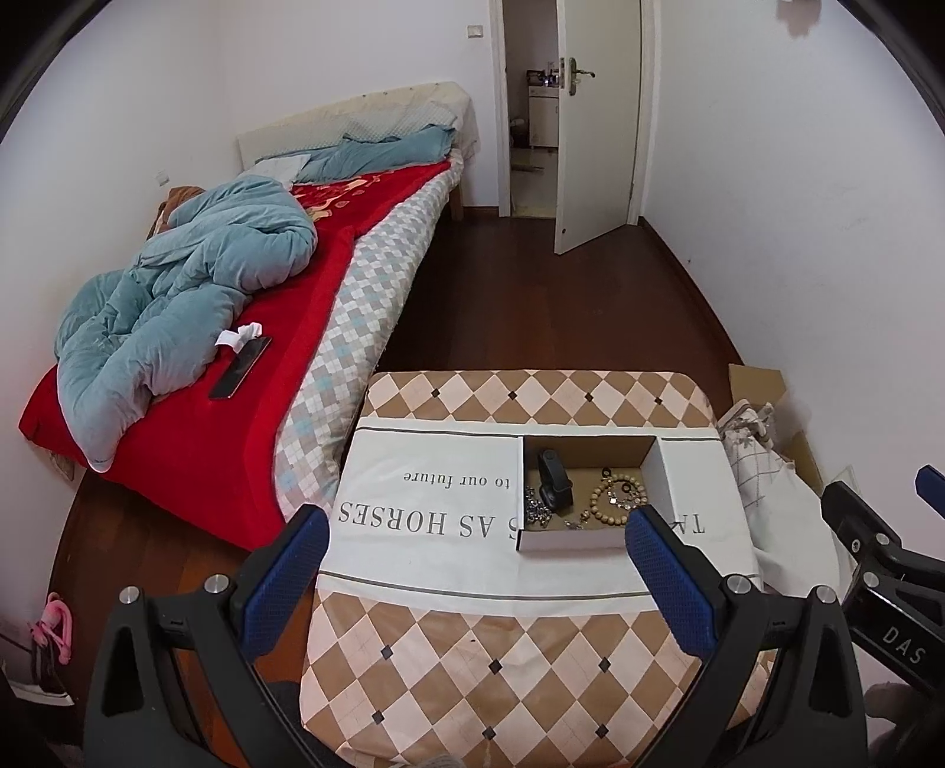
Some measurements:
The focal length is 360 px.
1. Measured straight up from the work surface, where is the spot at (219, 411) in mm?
50 millimeters
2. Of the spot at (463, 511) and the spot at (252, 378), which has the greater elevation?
the spot at (252, 378)
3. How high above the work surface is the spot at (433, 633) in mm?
0 millimeters
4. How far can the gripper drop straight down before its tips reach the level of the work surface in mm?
305 millimeters
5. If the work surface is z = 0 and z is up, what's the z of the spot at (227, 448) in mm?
38 millimeters
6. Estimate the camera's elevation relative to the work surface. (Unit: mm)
427 millimeters
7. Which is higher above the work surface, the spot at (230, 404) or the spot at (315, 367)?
the spot at (230, 404)
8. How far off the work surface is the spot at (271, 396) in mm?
49 millimeters
